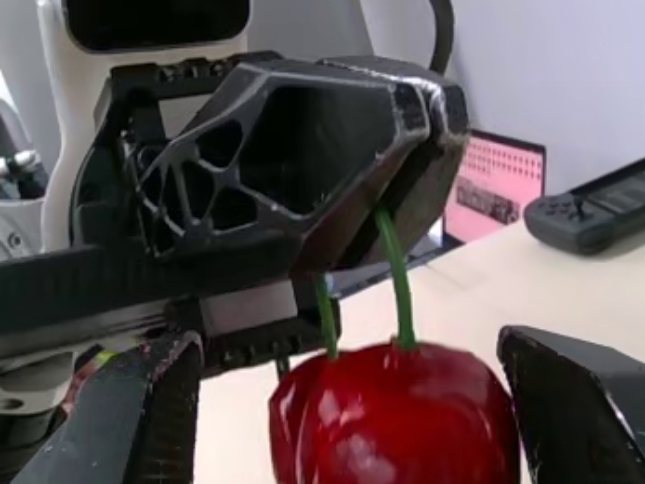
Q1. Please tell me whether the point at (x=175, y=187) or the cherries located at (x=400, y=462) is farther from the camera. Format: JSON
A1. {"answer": "point at (x=175, y=187)"}

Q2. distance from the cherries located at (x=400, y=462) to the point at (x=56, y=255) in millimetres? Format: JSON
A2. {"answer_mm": 77}

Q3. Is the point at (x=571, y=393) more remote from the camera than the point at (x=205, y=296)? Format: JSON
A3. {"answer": false}

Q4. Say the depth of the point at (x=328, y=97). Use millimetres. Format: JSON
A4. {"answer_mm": 84}

